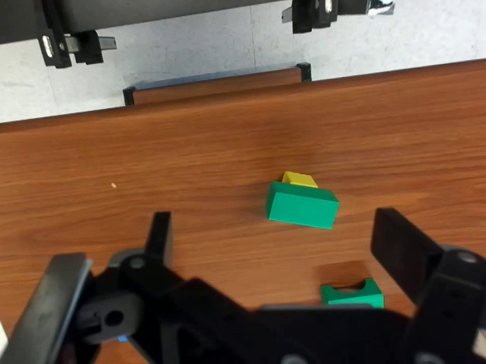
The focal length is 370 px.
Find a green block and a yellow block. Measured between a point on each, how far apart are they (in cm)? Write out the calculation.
Green block: pixel (299, 205), depth ≈ 34.1 cm
Yellow block: pixel (295, 178), depth ≈ 37.5 cm
Gap in the image plane ≈ 2.5 cm
Depth gap = 37.5 - 34.1 = 3.4 cm
Distance = √(gap in the image plane² + depth gap²) = √(2.5² + 3.4²) = 4.2 cm
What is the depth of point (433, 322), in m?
0.080
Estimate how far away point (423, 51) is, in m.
1.050
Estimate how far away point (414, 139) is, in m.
0.374
